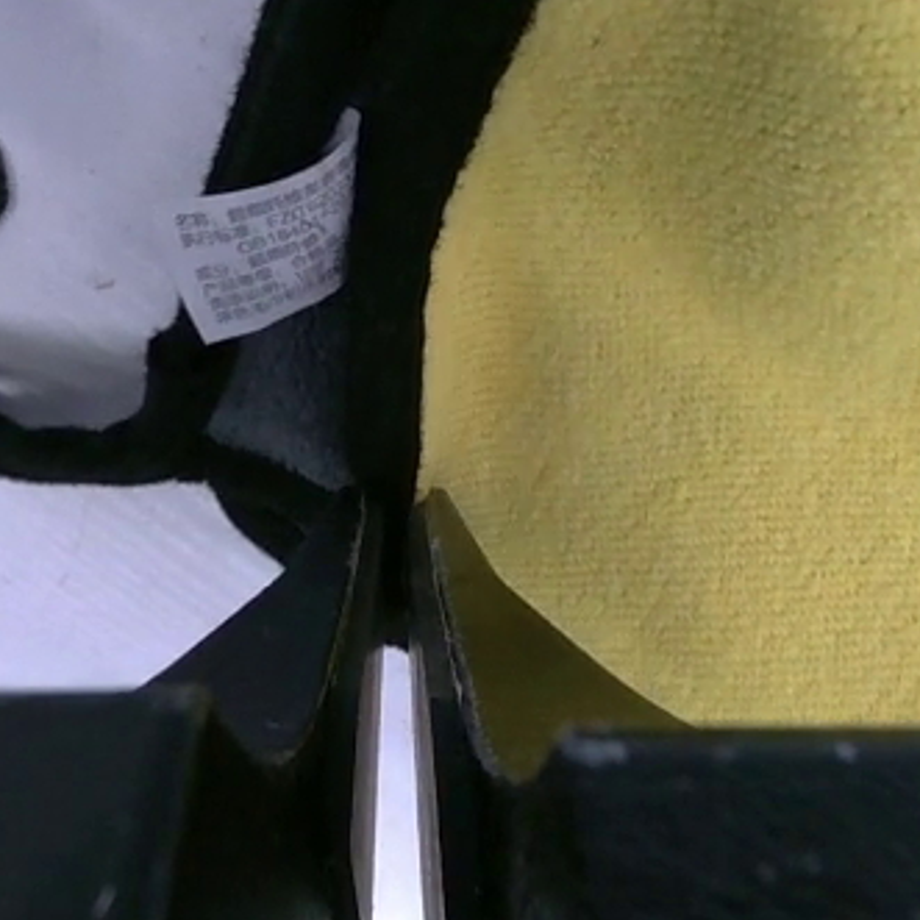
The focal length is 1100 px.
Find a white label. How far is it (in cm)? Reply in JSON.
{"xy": [257, 254], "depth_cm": 12.4}
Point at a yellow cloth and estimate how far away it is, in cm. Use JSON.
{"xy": [849, 307], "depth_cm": 12.0}
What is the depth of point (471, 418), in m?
0.143
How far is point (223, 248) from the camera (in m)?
0.121
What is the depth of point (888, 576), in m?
0.139
